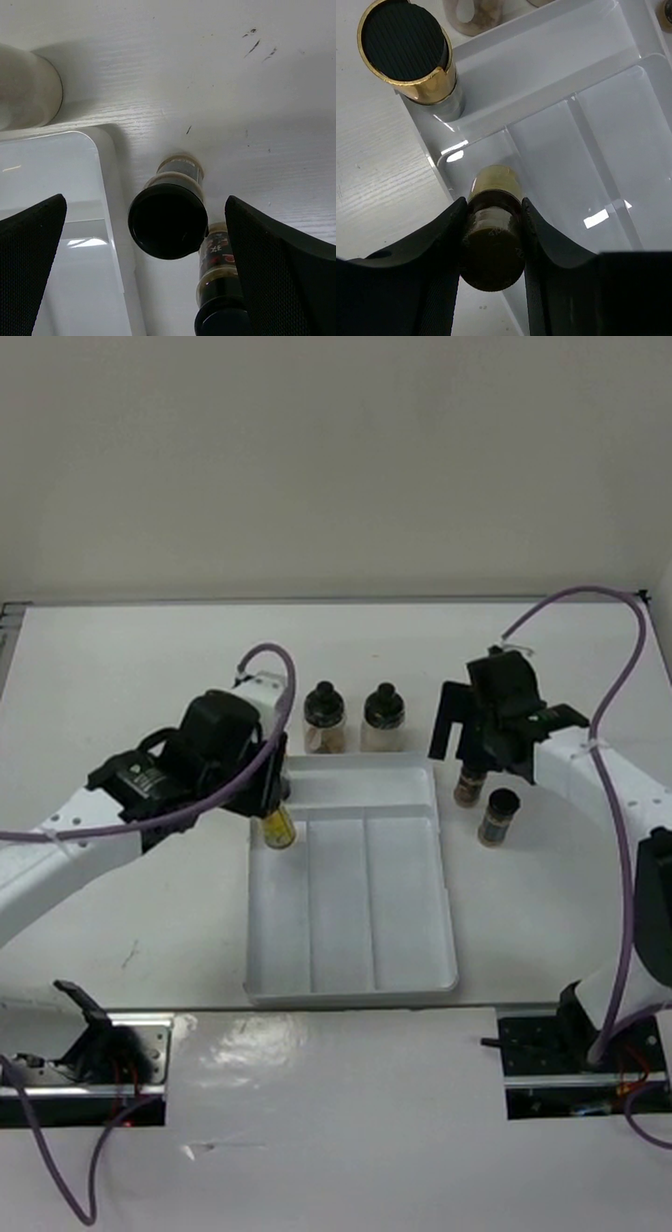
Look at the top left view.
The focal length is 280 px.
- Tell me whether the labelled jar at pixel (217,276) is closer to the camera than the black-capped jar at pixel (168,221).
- no
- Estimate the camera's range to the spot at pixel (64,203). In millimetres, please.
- approx. 145 mm
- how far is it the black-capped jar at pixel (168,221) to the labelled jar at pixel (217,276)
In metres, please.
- approx. 0.059 m
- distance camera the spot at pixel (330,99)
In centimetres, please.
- approx. 21.4 cm
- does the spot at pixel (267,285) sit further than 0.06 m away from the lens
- yes
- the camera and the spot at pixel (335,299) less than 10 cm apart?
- yes
